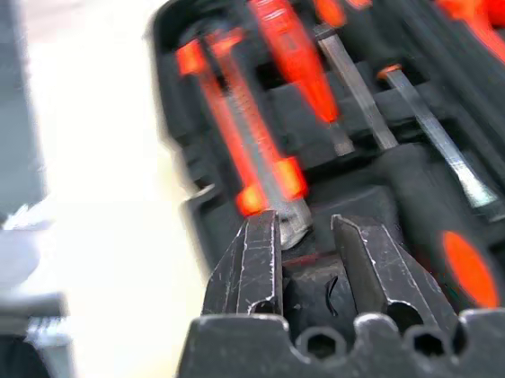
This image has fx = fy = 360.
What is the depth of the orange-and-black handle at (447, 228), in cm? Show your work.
Actual span ≈ 3.1 cm
Endpoints: (410, 246), (474, 216)
Span in the image = sqrt((474 - 410)^2 + (246 - 216)^2) = 71 px
Depth = focal length * actual span / span in the image = 360 * 3.1 / 71 = 15.7 cm
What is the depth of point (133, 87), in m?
0.230
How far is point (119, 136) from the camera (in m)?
0.214
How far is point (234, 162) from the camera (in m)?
0.174
